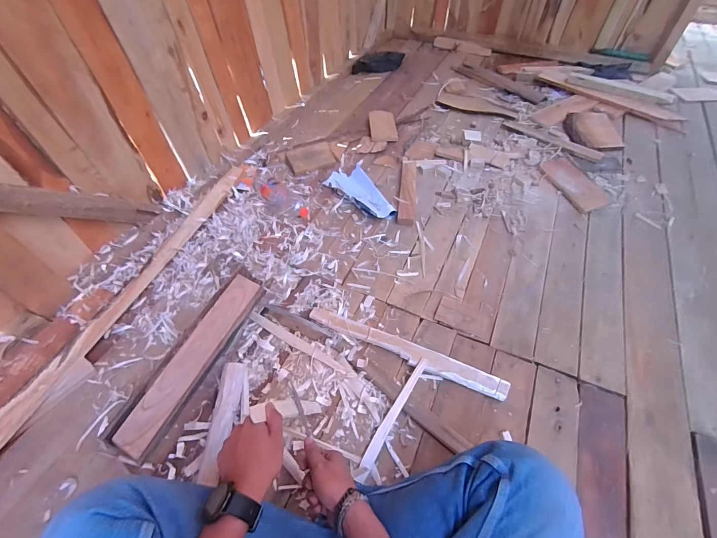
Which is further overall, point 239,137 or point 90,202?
point 239,137

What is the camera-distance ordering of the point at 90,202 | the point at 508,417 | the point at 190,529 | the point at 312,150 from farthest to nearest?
the point at 312,150 → the point at 90,202 → the point at 508,417 → the point at 190,529

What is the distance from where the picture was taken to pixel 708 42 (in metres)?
1.888

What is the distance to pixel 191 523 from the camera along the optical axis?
421mm

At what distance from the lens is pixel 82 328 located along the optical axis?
29.01 inches

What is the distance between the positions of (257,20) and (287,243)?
0.782m

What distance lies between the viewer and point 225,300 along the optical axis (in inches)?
30.46

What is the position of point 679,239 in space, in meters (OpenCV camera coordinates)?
(0.897, -0.081, 0.983)

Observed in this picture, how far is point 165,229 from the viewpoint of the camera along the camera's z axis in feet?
3.187

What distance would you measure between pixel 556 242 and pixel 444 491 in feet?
2.567

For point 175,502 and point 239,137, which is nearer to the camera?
point 175,502

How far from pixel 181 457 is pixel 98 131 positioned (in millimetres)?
726

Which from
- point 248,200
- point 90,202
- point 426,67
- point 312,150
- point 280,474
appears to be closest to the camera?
point 280,474

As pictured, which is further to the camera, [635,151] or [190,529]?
[635,151]

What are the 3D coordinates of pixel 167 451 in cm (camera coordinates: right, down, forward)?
(-34.8, 33.3, 64.3)

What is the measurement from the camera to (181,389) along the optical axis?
2.187ft

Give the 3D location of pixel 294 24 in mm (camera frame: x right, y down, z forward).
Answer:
(-235, -905, 1302)

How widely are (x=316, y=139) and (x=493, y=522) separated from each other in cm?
119.5

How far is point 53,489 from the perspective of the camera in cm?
60.0

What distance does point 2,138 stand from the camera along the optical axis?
66.4 centimetres

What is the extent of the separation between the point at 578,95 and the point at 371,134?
0.942m

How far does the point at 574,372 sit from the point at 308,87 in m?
1.398

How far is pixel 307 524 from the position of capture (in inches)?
19.34
